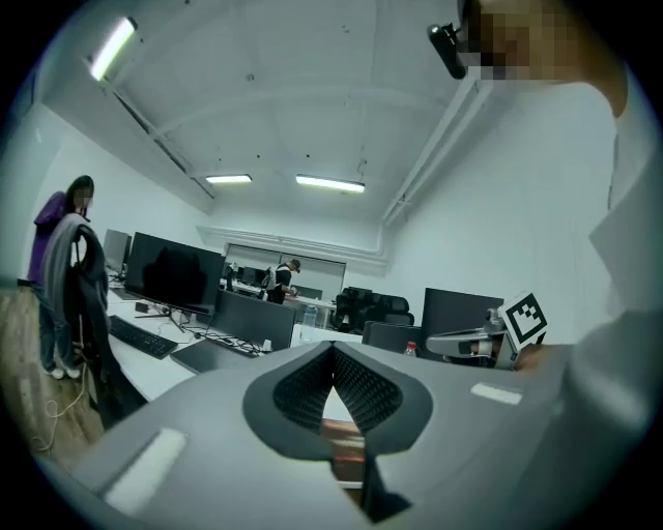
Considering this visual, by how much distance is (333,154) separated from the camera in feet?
8.00

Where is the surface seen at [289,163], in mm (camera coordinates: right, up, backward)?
(-806, 2034, -2770)

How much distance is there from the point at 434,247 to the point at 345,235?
2.14 m

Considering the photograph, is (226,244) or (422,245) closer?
(422,245)

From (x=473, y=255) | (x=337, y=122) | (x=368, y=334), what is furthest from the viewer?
(x=337, y=122)

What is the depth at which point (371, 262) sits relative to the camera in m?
3.66

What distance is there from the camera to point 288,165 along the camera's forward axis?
2.81 meters

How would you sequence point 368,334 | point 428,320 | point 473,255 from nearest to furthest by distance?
point 428,320
point 368,334
point 473,255

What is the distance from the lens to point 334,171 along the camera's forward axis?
2.84m

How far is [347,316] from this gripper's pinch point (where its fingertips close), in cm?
288.6

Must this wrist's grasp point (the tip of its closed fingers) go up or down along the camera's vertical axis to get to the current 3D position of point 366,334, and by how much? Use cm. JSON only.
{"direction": "down", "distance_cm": 31.2}

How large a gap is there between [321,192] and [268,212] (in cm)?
151.2

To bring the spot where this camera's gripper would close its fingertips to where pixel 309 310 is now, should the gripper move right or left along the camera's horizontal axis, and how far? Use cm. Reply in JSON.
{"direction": "left", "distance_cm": 13.7}

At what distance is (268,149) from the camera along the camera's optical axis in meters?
2.46

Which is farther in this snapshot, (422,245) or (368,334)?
(422,245)

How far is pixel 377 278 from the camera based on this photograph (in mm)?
3722

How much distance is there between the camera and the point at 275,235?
11.159 ft

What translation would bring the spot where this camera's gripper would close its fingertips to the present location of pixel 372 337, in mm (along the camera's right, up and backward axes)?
(201, -310, -599)

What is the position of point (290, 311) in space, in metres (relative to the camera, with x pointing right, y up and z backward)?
(-0.197, -0.238, -0.757)

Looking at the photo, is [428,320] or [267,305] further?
[267,305]

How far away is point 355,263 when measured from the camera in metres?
3.78

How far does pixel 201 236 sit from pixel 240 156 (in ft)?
8.79

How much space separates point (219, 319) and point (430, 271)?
2333mm

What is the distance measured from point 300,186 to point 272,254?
191.1cm

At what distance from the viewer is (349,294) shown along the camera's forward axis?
287.9cm

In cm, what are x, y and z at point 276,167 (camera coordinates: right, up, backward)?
(-111.0, 201.1, -284.1)

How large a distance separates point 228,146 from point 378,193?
129.83 inches
